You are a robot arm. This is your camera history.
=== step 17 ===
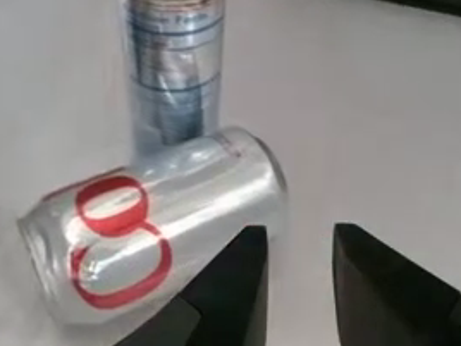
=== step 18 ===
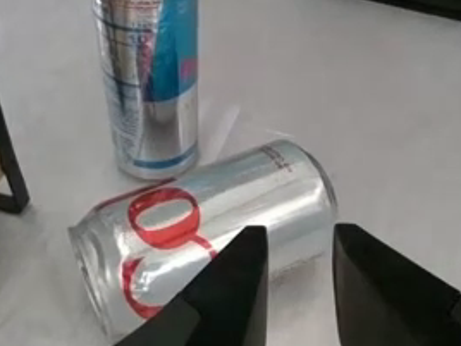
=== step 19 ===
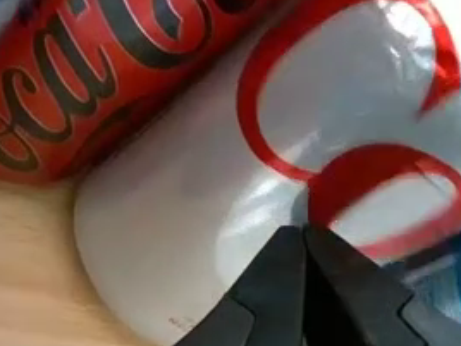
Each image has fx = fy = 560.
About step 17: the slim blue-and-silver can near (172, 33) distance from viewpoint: 10in.
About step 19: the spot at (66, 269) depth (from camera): 6in.
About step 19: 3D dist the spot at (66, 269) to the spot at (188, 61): 3in.
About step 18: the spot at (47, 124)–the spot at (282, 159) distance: 7in.
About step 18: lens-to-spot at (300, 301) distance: 12in.
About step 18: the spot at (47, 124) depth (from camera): 15in.
